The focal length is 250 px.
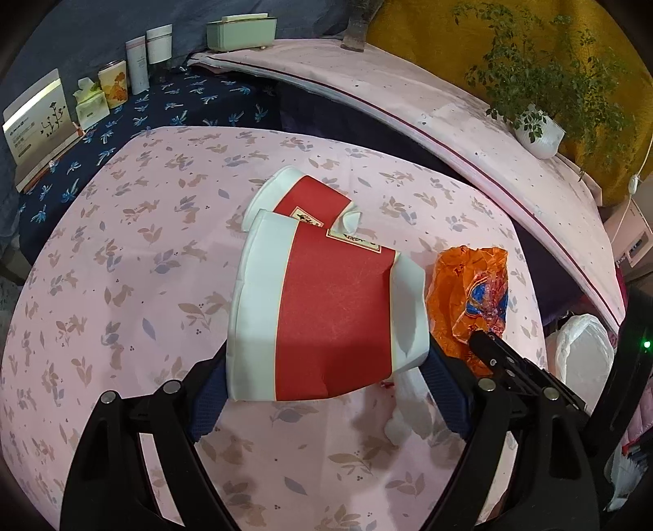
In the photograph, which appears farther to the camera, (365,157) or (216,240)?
(365,157)

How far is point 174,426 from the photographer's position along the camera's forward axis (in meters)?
0.052

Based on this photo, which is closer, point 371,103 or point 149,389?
point 149,389

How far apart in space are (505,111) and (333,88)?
1.543ft

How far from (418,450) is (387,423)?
3.9 centimetres

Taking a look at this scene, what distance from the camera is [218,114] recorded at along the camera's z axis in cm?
46.8

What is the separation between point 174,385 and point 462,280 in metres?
0.204

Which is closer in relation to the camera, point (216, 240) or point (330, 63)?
point (216, 240)

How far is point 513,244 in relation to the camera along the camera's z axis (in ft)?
0.978

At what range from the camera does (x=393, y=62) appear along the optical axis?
2.242 ft

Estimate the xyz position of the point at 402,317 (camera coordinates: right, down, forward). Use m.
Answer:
(0.032, 0.022, 0.103)

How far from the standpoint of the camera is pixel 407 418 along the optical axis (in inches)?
6.31

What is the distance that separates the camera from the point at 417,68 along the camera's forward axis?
72.2cm

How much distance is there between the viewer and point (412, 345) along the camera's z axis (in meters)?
0.099

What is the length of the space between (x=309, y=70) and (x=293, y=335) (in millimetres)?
528

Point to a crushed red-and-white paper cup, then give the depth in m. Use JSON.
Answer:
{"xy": [331, 315], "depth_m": 0.102}

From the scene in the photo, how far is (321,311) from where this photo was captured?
10.2 cm

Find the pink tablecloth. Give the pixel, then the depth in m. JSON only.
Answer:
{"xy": [123, 286], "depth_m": 0.175}

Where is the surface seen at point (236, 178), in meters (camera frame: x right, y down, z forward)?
(-0.104, -0.098, 0.261)
